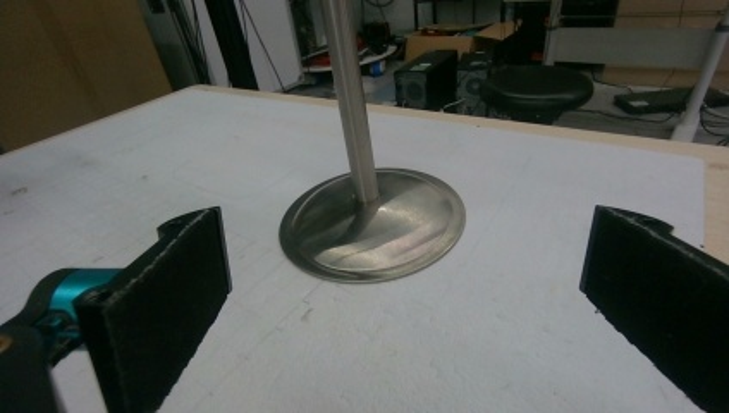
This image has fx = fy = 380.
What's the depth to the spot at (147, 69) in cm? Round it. 184
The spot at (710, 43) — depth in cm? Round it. 138
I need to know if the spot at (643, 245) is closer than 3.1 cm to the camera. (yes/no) no
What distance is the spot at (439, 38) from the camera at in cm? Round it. 256
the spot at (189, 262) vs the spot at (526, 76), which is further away spot at (526, 76)
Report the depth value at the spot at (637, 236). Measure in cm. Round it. 7
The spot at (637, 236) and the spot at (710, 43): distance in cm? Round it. 190
